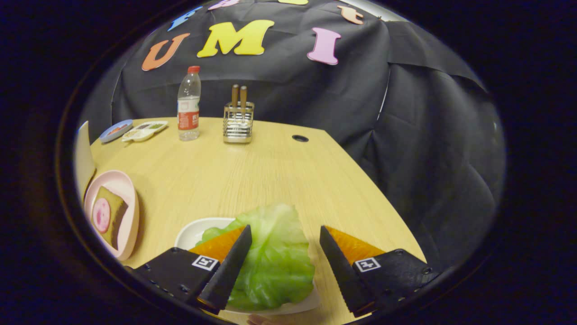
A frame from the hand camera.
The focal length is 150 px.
Query: Estimate the distance from the camera to pixel x=401, y=230.
Result: Approximately 7.2 in.
Query: Judge whether pixel x=231, y=133 lies more than 30 in away from the camera. Write 1 for yes and 0 for no.
Result: 0
Query: How far is pixel x=381, y=253 to pixel x=289, y=104?
Result: They're about 29.2 in apart.
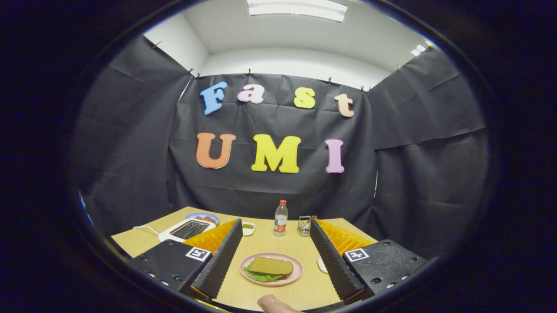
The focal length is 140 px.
Query: Estimate the distance from the camera to the toaster seen at x=187, y=229.
Result: Approximately 12.2 in.
Query: Judge whether the wooden table seen at x=270, y=243 lies more than 10 in away from the camera. Write 1 for yes and 0 for no.
Result: 1
Query: How far is pixel x=282, y=197 to the wooden table seen at x=270, y=243?
Result: They're about 19.3 in apart.
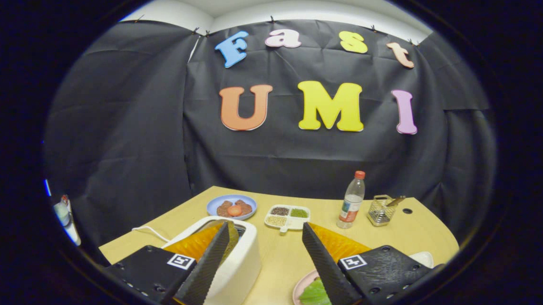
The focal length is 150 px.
Query: Estimate the distance from the camera to pixel x=144, y=177.
Result: Approximately 23.4 in.
Query: Judge whether the toaster seen at x=234, y=264 lies more than 10 in away from the camera. Write 1 for yes and 0 for no.
Result: 0
Query: How far is the toaster seen at x=234, y=264 to the divided dish seen at x=287, y=217?
Result: They're about 15.7 in apart.
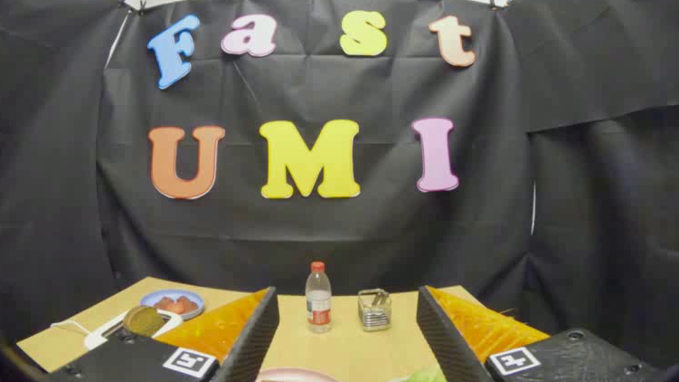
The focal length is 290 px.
Query: Estimate the distance from the camera to the small metal rack seen at x=373, y=310.
Result: Approximately 28.2 in.
Query: Judge whether pixel x=276, y=169 lies more than 90 in away from the camera. Write 1 for yes and 0 for no.
Result: 0
Query: How far is pixel x=276, y=169 to the blue plate seen at x=173, y=302?
Result: They're about 25.4 in apart.
